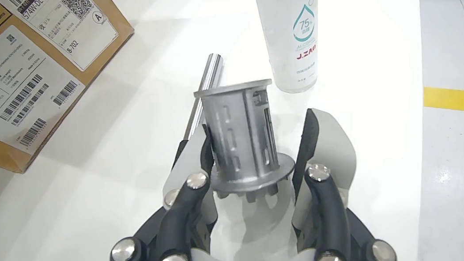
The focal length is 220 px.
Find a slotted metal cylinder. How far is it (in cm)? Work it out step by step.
Position in the image: (242, 135)
Edge pixels: (238, 83), (255, 189)
Span in the image = sqrt((255 - 238)^2 + (189 - 83)^2) = 107 px
Physical span: about 5.0 cm
Distance = focal length * physical span / span in the image = 220 * 5.0 / 107 = 10.3 cm
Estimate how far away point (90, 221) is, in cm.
17.0
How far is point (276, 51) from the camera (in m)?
0.157
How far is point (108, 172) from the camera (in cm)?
19.1
